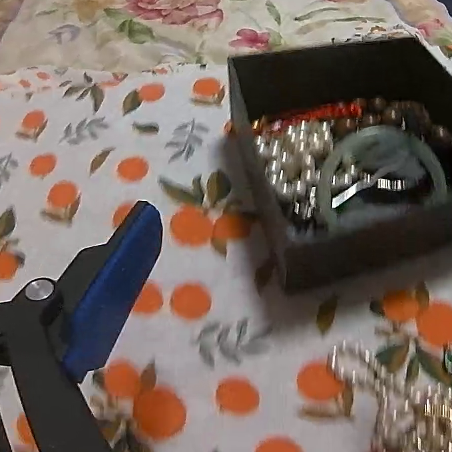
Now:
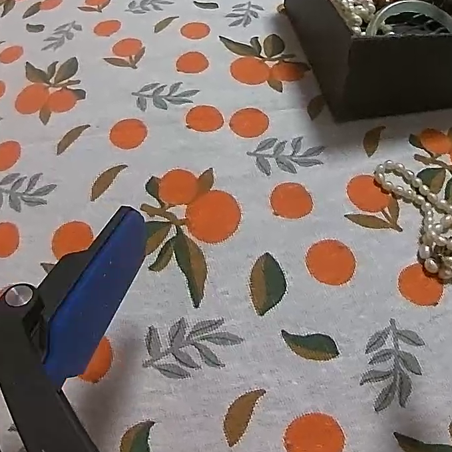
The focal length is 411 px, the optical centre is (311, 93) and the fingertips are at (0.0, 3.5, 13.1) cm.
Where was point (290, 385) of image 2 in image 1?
out of view
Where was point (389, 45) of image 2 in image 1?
[333, 245]
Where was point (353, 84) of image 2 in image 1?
[294, 276]
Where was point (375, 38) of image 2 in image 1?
[315, 238]
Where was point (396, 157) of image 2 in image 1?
[352, 333]
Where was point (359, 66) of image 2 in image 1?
[298, 262]
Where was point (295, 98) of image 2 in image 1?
[241, 264]
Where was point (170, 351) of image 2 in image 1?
out of view
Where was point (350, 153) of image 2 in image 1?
[301, 333]
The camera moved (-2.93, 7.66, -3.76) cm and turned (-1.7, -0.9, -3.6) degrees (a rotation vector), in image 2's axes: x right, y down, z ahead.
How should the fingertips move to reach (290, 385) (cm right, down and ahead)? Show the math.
Match in image 1: out of view, so can't triangulate
Depth by eye ≈ 12.0 cm
Right of the camera ≈ -0.8 cm
Down from the camera ≈ 10.5 cm
From the fingertips = (right, down, depth) − fingertips = (-0.8, 10.5, 12.0) − (0.0, 3.5, 13.1) = (-0.8, 7.0, -1.1) cm
Would the fingertips close on that exact spot? no
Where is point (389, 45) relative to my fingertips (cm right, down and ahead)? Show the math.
Match in image 1: (333, 245)
Lens distortion: small
With the camera's turn undone = (333, 245) rotated by (1.7, 0.9, 3.6) degrees = (330, 233)
Parallax in y = 233 − 45 = 188 px
Pixels from centre = 233 − 93 = 140 px
Depth = (focal length × move down − pixels from centre × move ahead) ÷ parallax = (411 × 7.66 − 140 × (-3.76)) ÷ 188 = (3148.26 − (-526.4)) ÷ 188 = 3674.66 ÷ 188 = 19.5 cm
Right of the camera = (x − centre x) × depth ÷ focal length = (389 − 311) × 19.5 ÷ 411 = 3.7 cm
Down from the camera = (y − centre y) × depth ÷ focal length = (45 − 93) × 19.5 ÷ 411 = -2.3 cm
From the fingertips = (right, down, depth) − fingertips = (3.7, -2.3, 19.5) − (0.0, 3.5, 13.1) = (3.7, -5.8, 6.4) cm
Would the fingertips close on that exact spot? no
